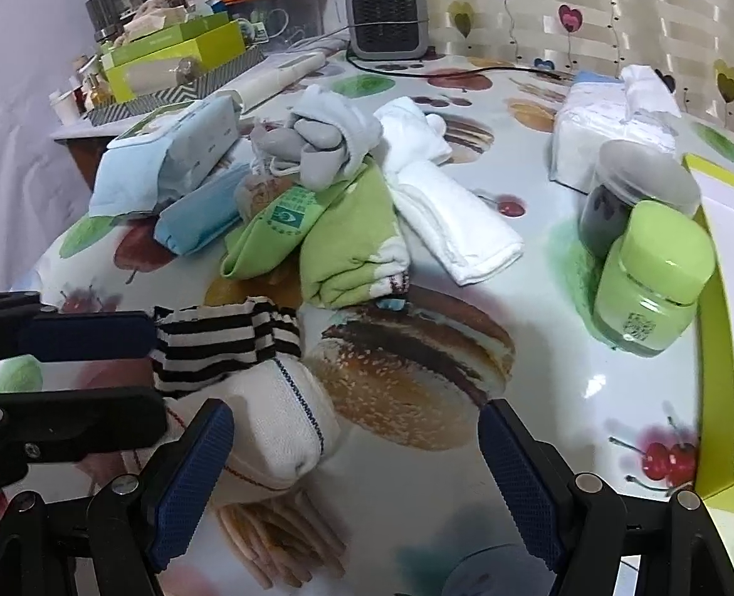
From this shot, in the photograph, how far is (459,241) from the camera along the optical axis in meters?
0.20

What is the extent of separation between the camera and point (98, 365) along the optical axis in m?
0.20

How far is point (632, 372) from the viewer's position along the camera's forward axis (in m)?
0.16

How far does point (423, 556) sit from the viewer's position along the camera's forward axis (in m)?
0.12

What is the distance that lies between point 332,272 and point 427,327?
0.05m

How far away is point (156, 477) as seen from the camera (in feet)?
0.23

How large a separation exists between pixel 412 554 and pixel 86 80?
1.04 m

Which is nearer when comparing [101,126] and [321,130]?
[321,130]

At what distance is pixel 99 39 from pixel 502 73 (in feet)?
3.21

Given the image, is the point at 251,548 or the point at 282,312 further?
the point at 282,312

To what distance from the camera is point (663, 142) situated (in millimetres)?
183

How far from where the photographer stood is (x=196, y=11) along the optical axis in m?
0.58

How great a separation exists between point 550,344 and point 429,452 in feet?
0.26

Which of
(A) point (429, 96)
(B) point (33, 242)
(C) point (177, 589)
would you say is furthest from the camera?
(B) point (33, 242)

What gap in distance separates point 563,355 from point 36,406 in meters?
0.21

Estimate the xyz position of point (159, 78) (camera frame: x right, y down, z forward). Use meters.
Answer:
(-0.332, -0.360, 0.487)

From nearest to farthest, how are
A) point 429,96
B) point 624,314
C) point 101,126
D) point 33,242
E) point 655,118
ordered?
point 624,314 → point 655,118 → point 429,96 → point 101,126 → point 33,242

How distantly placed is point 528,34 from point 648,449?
65.0 centimetres

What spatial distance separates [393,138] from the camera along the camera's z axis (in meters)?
0.26

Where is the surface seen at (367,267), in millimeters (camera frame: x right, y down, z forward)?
(0, -15, 187)

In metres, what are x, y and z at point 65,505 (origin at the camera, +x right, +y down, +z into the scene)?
(-0.068, 0.047, 0.058)

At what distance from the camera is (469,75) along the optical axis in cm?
43.7

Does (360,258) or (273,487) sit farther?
(360,258)
